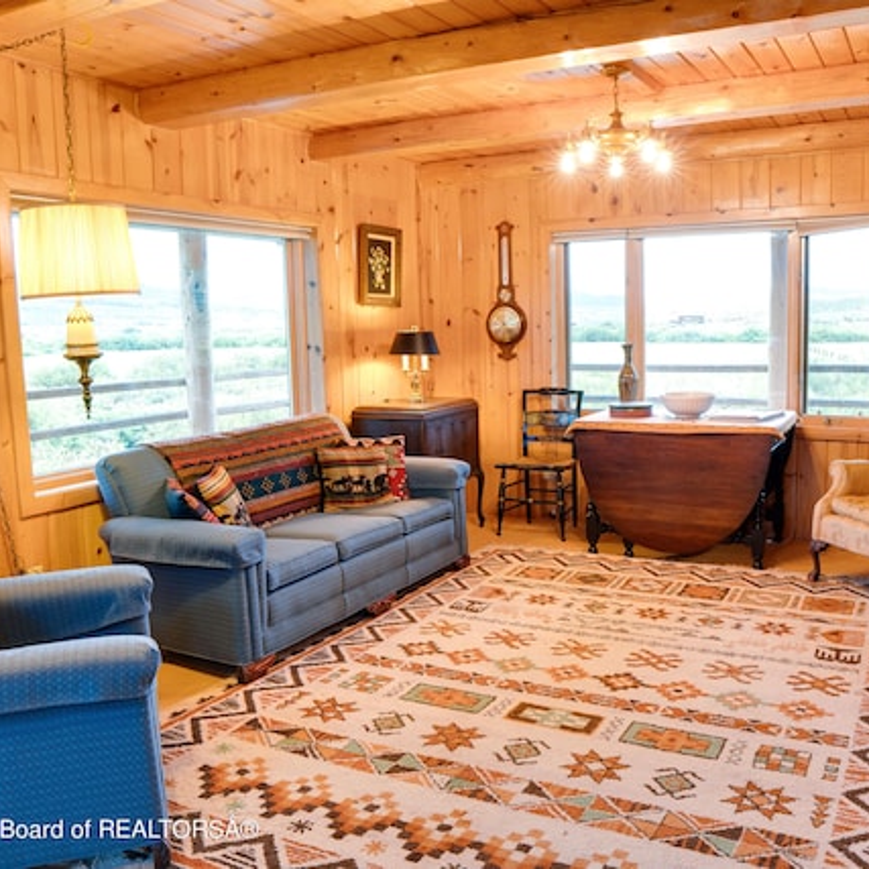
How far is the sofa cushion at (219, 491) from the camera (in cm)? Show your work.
Edge pixels: (210, 468), (250, 524)
Real size: about 27.7 cm
Size in pixels = sqrt((250 - 210)^2 + (524 - 468)^2) = 69 px
Focal length: about 920 px
Distance = focal length * real size / size in pixels = 920 * 27.7 / 69 = 369.3 cm
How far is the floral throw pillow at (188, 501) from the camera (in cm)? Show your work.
Edge pixels: (167, 478), (219, 523)
Real size: about 26.3 cm
Size in pixels = sqrt((219 - 167)^2 + (523 - 478)^2) = 69 px
Distance = focal length * real size / size in pixels = 920 * 26.3 / 69 = 350.7 cm
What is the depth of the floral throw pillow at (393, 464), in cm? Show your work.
Edge pixels: (394, 434), (394, 499)
Real size: about 31.3 cm
Size in pixels = 499 - 434 = 65 px
Distance = focal length * real size / size in pixels = 920 * 31.3 / 65 = 443.0 cm
